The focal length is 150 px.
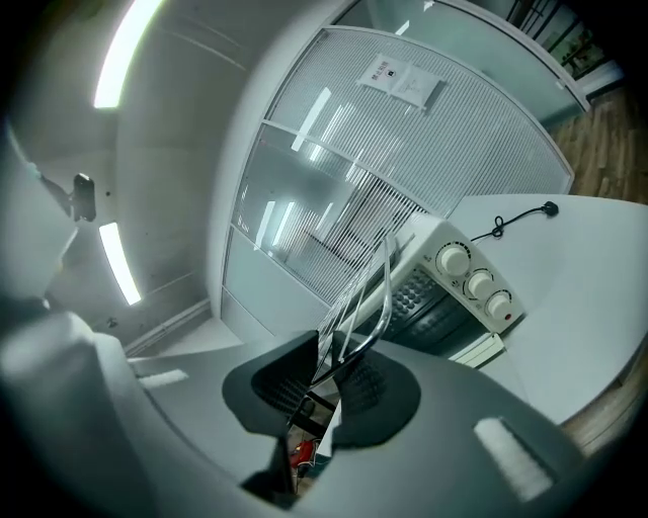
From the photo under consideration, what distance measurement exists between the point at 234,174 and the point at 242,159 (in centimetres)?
18.3

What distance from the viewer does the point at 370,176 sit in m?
0.874

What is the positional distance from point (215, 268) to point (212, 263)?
0.292 feet

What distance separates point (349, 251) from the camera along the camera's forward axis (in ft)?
3.599

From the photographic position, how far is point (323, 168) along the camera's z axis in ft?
3.160

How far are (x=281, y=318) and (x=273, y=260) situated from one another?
2.328ft

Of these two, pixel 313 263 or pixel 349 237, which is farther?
pixel 313 263

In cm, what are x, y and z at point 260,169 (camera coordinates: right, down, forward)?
(-56.6, -75.0, 115.3)

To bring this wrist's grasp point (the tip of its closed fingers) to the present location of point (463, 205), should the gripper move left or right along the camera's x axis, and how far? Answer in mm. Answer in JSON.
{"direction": "right", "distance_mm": 737}

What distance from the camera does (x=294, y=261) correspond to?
1.326 metres

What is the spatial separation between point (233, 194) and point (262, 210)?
0.433 m

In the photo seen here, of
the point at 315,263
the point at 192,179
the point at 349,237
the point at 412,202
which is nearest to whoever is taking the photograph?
the point at 412,202

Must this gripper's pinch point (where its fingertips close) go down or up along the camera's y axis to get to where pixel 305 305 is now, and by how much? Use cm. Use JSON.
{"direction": "down", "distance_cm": 42.0}

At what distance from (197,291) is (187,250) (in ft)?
3.112

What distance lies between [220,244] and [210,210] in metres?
0.438

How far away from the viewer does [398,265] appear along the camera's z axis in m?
0.221

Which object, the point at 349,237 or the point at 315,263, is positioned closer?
the point at 349,237

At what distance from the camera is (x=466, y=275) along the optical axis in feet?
0.570

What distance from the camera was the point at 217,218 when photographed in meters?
1.557

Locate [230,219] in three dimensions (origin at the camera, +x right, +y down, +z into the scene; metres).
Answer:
(-1.027, -0.398, 1.451)

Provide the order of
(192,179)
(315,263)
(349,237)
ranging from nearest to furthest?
(349,237)
(315,263)
(192,179)

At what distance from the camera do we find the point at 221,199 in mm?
1443

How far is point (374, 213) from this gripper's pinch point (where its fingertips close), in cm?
95.5

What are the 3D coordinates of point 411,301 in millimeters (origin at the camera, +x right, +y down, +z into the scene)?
(285, 153, 460)

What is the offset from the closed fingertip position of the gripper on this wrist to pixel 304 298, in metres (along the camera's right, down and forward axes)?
(-0.202, 0.353, 1.299)

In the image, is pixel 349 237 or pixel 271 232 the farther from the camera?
pixel 271 232

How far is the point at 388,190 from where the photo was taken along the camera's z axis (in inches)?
33.90
